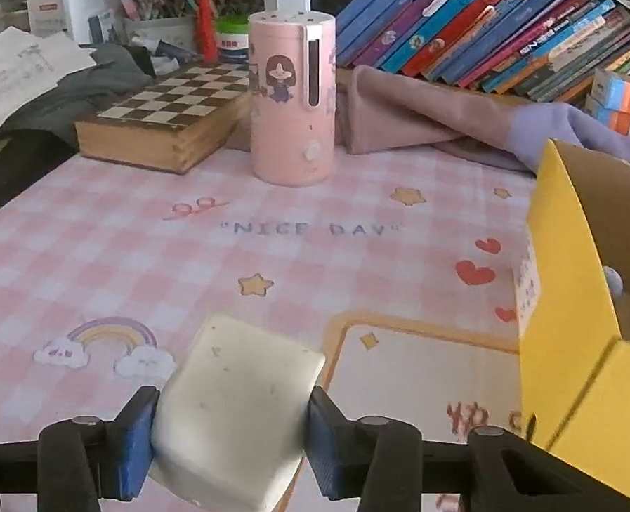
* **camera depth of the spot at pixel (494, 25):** 62.3 cm
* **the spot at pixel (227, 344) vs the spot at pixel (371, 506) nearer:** the spot at pixel (371, 506)
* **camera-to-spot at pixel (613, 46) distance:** 58.6 cm
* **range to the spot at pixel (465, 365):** 32.9 cm
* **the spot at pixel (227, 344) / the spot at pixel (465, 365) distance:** 23.8 cm
